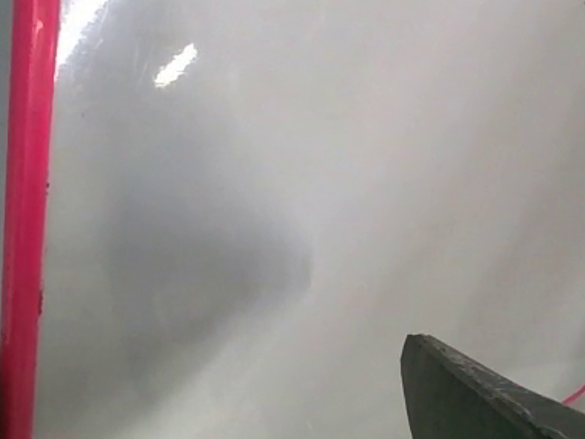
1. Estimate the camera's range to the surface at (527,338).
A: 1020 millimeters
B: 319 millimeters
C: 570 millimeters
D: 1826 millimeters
B: 319 millimeters
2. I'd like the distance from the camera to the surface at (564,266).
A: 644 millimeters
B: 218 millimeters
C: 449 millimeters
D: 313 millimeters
D: 313 millimeters
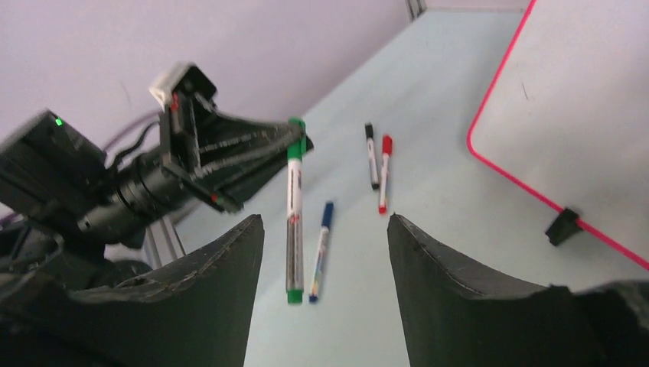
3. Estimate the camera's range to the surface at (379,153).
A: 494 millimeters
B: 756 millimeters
A: 494 millimeters
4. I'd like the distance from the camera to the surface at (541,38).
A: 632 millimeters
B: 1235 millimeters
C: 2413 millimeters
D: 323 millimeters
D: 323 millimeters
